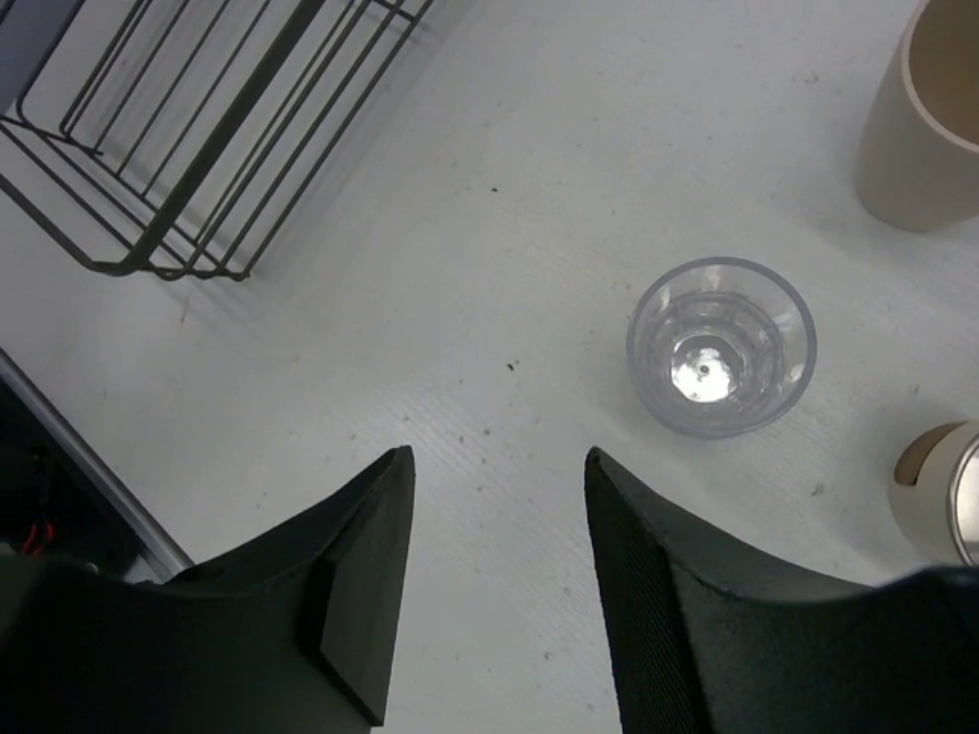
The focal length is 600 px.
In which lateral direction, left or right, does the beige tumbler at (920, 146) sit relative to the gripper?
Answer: right
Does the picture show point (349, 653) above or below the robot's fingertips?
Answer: below
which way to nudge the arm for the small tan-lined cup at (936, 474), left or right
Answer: right
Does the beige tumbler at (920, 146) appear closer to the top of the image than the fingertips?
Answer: yes
